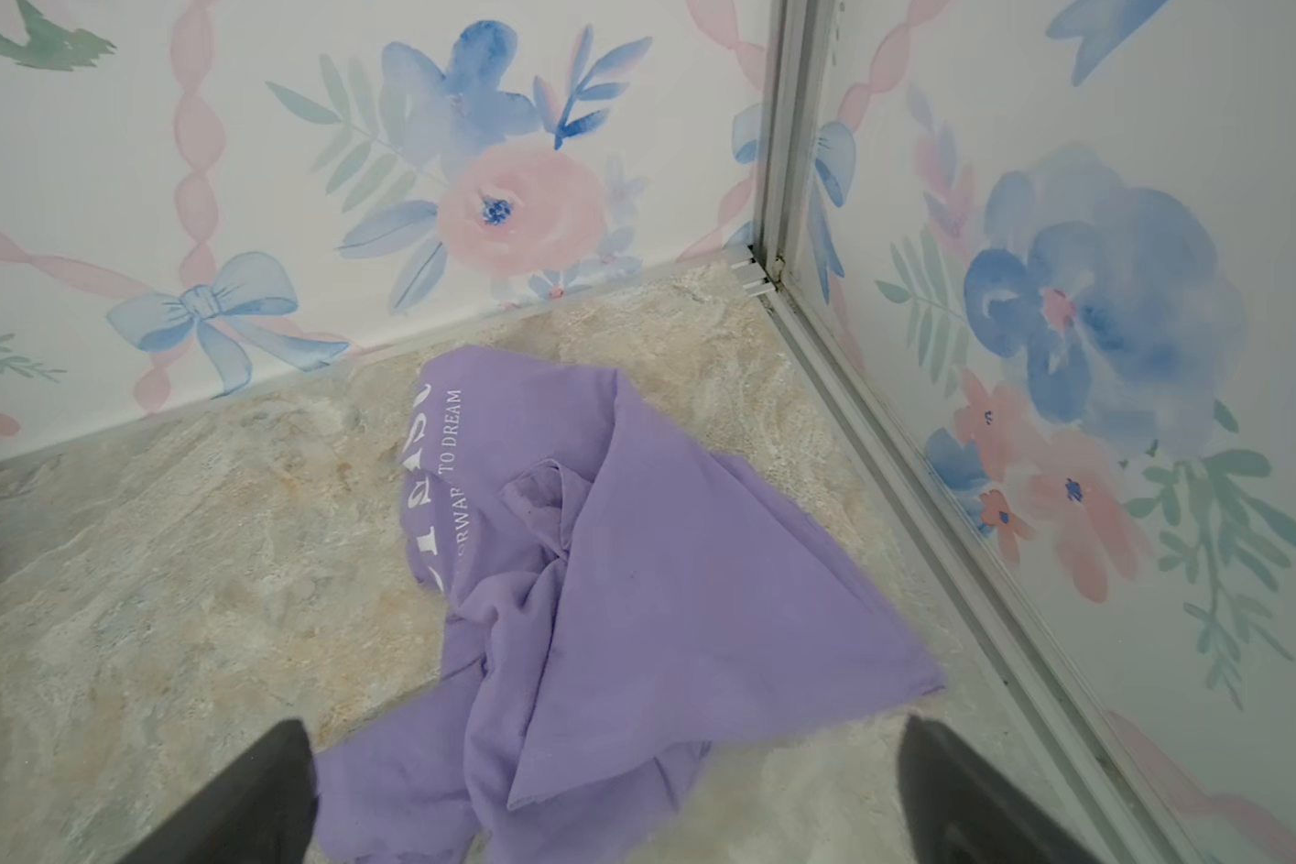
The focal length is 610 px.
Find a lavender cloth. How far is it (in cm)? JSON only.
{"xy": [664, 617], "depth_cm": 34.3}
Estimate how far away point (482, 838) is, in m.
0.33
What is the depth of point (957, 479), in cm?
45.7
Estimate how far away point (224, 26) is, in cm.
39.1
